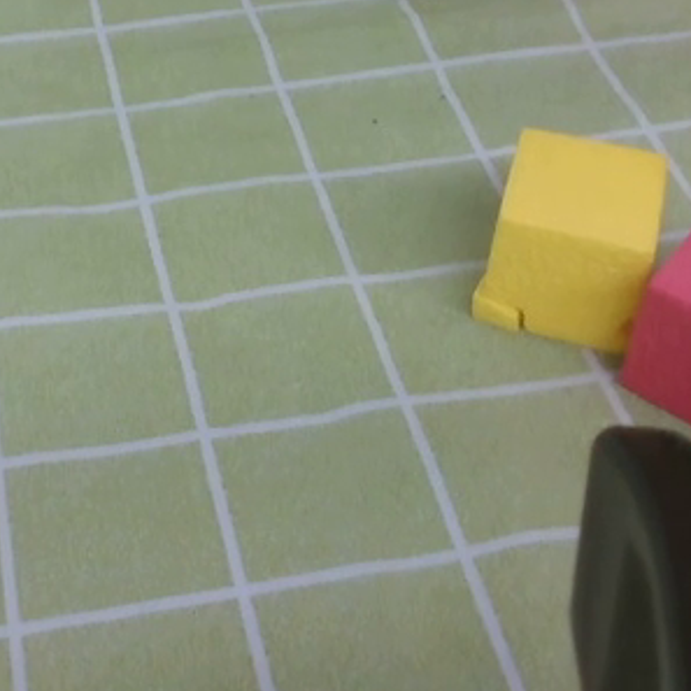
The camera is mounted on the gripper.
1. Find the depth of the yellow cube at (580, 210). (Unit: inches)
13.6 in.
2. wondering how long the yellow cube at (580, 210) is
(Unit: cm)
5.1 cm.
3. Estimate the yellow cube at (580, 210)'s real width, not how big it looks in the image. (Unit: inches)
1.4 in.
